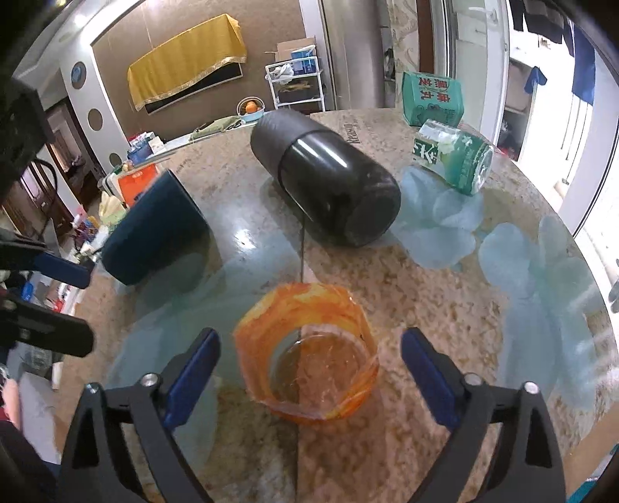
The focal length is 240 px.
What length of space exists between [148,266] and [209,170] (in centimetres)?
20.2

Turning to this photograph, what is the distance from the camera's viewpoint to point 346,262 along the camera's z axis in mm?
181

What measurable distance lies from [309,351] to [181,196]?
16.8 centimetres

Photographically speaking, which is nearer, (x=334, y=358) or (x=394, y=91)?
(x=334, y=358)

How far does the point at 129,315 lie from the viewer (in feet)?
0.601

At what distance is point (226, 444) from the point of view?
0.110 metres

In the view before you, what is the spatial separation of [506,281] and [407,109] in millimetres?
347

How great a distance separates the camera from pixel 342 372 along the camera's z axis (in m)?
0.132

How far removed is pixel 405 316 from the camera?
0.147m

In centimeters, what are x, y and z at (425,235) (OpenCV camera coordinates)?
(9.7, -2.5, 18.6)

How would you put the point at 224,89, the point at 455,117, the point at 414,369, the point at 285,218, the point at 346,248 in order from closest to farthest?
1. the point at 414,369
2. the point at 346,248
3. the point at 285,218
4. the point at 455,117
5. the point at 224,89

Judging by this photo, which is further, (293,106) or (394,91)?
(293,106)

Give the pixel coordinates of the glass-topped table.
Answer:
(387, 444)

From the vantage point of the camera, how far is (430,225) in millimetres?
192

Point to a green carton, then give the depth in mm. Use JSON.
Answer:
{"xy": [431, 98], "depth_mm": 268}

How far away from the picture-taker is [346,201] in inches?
5.66

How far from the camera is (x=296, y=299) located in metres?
0.109

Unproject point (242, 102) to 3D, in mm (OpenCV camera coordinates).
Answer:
(-511, -1185, 1393)

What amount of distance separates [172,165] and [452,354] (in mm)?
539

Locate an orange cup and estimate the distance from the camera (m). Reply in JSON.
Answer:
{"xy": [307, 348], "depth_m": 0.144}
